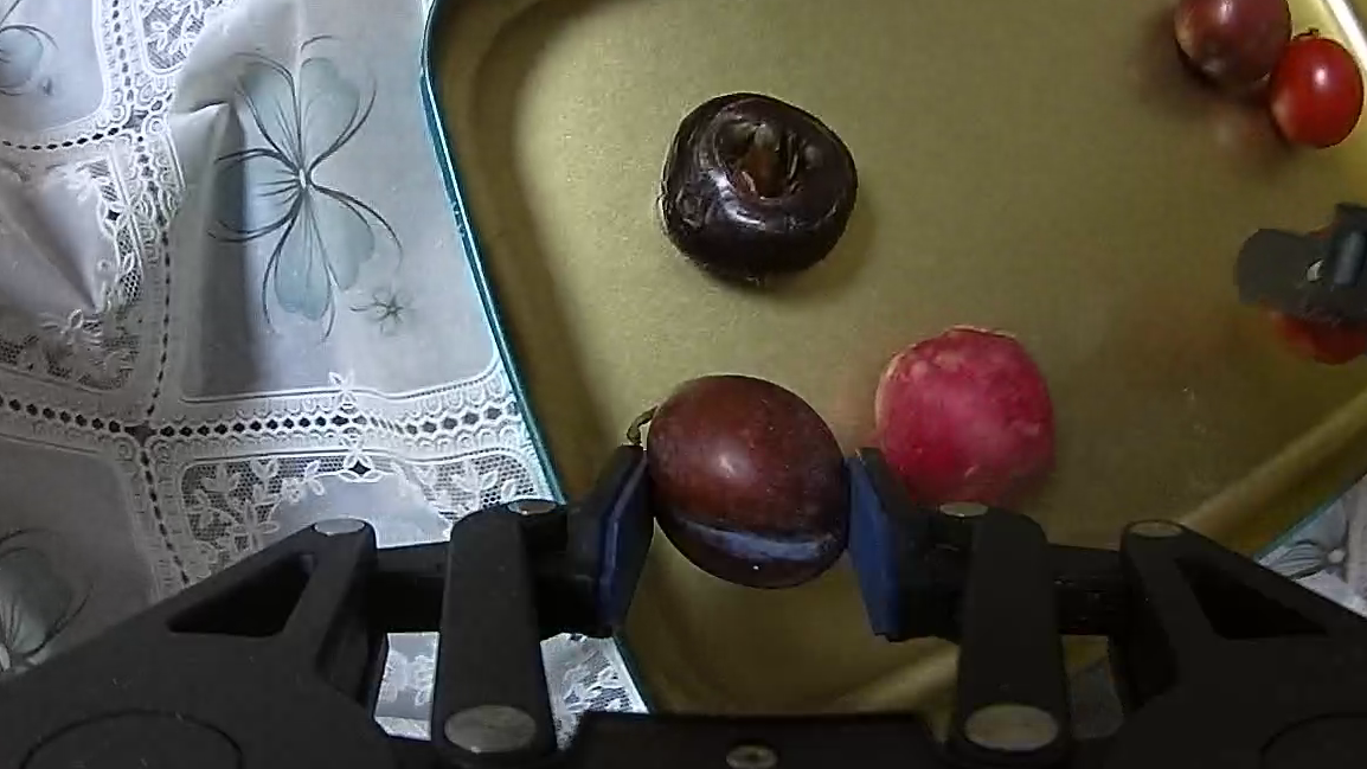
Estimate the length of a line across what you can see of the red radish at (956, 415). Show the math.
Physical size ~ 4.0 cm
Opposite edges: (875, 415), (1053, 415)
Apparent size = 1053 - 875 = 178 px
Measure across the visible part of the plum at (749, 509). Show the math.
Physical size ~ 3.4 cm
Opposite edges: (739, 375), (756, 586)
Apparent size = sqrt((756 - 739)**2 + (586 - 375)**2) = 212 px
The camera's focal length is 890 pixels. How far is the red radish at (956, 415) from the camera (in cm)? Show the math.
Depth = focal length * physical size / apparent size = 890 * 4.0 / 178 = 20.0 cm
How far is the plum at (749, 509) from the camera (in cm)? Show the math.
Depth = focal length * physical size / apparent size = 890 * 3.4 / 212 = 14.3 cm
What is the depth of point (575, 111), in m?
0.21
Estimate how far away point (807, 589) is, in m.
0.20
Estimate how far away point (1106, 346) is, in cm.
22.6
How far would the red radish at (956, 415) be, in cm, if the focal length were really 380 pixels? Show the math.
Depth = focal length * physical size / apparent size = 380 * 4.0 / 178 = 8.5 cm
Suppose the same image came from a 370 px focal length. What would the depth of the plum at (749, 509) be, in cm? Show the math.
Depth = focal length * physical size / apparent size = 370 * 3.4 / 212 = 5.9 cm
